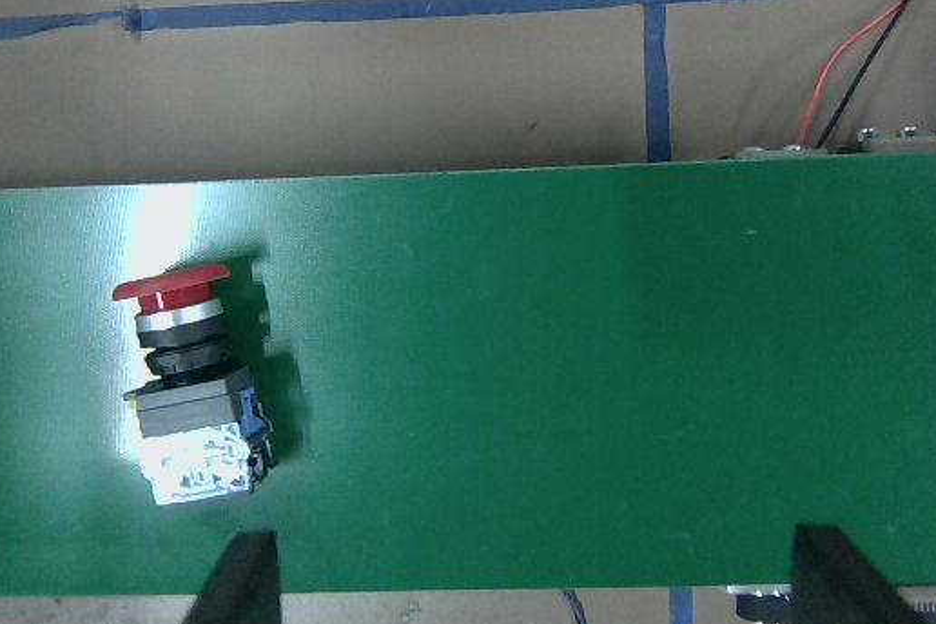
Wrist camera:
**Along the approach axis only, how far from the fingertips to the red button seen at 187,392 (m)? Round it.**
The red button seen at 187,392 is 0.13 metres ahead.

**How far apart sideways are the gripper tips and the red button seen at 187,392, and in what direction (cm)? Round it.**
Roughly 11 centimetres to the left.

